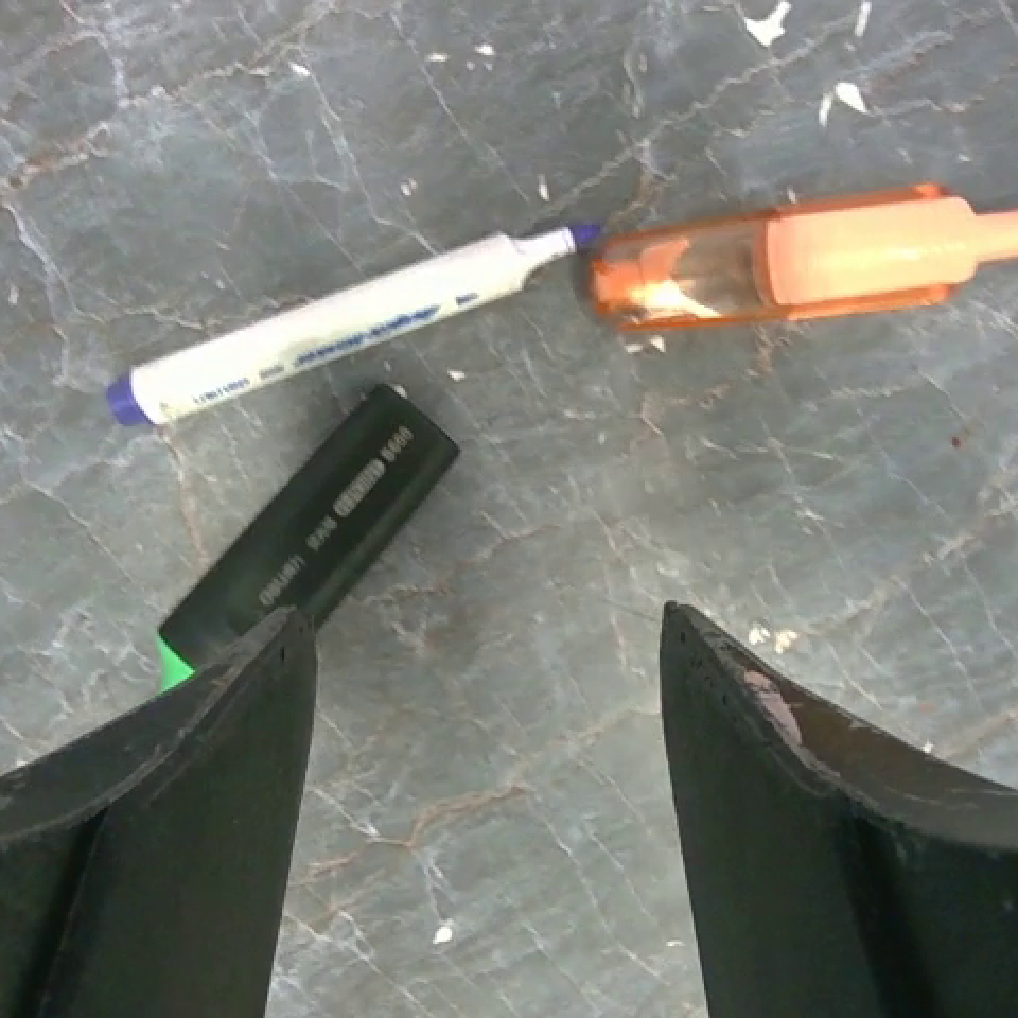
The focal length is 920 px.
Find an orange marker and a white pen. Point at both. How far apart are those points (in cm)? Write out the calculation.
Orange marker: at (874, 253), depth: about 20.3 cm
White pen: at (380, 308), depth: about 19.7 cm
Offset across the image: about 11.0 cm
Depth offset = 20.3 - 19.7 = 0.6 cm
Distance = sqrt(offset across the image^2 + depth offset^2) = sqrt(11.0^2 + 0.6^2) = 11.0 cm
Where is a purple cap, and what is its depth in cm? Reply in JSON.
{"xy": [124, 408], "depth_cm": 19.2}
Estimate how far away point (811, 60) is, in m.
0.209
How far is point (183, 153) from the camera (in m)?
0.197
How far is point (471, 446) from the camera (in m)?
0.211
